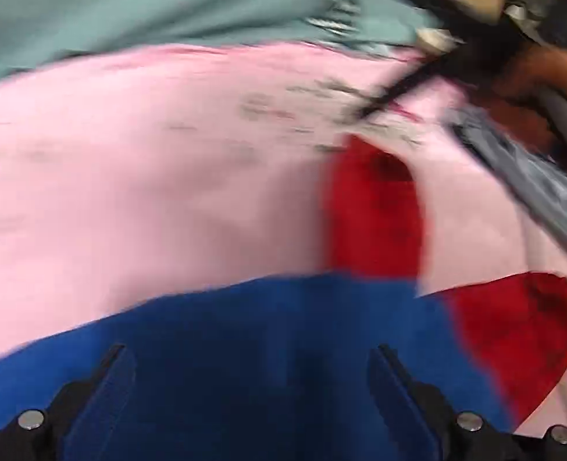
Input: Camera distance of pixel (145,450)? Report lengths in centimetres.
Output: 16
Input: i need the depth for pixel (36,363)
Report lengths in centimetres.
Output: 17
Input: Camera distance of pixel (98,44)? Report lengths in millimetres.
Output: 418
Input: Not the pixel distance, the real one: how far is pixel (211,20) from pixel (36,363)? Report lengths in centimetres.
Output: 55
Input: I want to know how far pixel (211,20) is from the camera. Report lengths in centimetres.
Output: 51
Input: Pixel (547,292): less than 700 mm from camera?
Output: Yes
